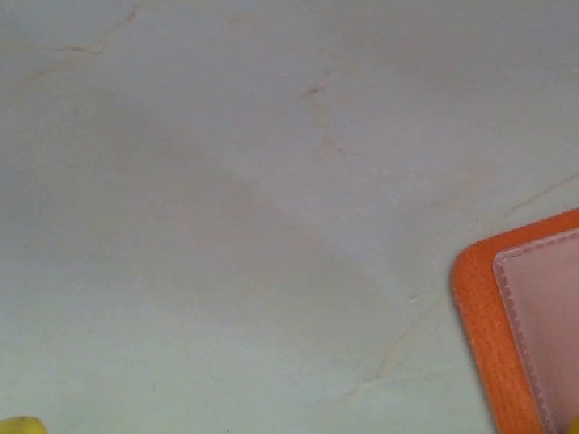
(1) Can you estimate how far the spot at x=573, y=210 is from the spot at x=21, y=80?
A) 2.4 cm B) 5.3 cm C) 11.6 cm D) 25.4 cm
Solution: C) 11.6 cm
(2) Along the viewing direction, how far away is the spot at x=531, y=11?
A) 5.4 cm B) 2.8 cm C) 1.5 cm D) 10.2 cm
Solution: D) 10.2 cm
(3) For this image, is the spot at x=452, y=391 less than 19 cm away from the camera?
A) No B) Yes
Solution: B) Yes
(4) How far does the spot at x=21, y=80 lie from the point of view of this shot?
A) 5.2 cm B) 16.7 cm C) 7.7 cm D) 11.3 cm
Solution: D) 11.3 cm
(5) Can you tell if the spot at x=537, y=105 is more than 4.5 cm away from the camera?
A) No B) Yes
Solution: B) Yes
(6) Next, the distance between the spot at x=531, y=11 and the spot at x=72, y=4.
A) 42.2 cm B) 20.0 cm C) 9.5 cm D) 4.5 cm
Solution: C) 9.5 cm
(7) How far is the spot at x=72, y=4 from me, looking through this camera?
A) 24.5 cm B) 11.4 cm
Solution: B) 11.4 cm
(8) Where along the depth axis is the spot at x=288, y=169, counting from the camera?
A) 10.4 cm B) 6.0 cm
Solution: A) 10.4 cm
